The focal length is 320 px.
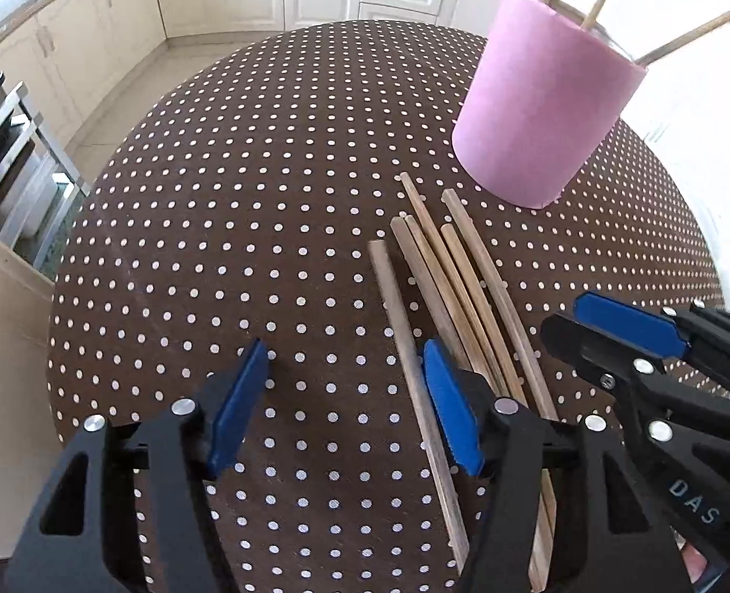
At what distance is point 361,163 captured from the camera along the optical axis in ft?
0.505

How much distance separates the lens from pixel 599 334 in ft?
0.282

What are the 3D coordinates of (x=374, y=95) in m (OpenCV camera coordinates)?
(0.007, -0.128, 0.180)

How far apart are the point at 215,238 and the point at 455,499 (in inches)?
5.68

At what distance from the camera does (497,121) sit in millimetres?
131

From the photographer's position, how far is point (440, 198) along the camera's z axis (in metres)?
0.153

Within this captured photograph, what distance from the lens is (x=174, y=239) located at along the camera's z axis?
126 millimetres

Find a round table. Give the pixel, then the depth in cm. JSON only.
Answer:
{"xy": [239, 191], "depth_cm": 13.9}

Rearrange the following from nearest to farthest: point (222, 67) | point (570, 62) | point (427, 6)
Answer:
point (570, 62), point (222, 67), point (427, 6)

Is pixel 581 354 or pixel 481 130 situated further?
pixel 481 130

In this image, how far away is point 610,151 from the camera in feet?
0.672

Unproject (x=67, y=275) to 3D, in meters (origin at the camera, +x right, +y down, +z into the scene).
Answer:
(-0.146, -0.006, 0.110)

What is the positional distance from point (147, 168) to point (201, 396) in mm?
134

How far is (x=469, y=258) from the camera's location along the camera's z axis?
144 mm

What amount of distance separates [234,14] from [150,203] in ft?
5.964

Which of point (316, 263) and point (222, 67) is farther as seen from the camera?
point (222, 67)

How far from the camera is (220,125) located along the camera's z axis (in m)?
0.155

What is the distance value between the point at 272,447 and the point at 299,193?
109mm
